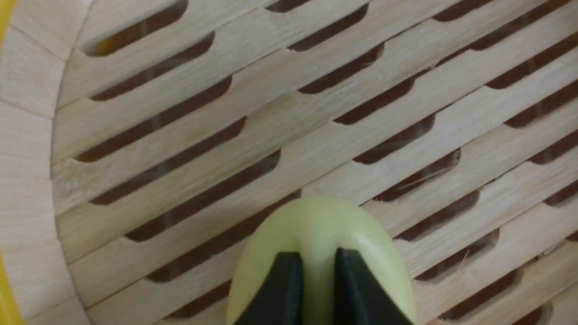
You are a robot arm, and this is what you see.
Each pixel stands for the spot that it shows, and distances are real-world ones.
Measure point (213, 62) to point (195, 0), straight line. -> 2.0 cm.
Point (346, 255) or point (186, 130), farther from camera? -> Point (186, 130).
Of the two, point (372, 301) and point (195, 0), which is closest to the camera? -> Point (372, 301).
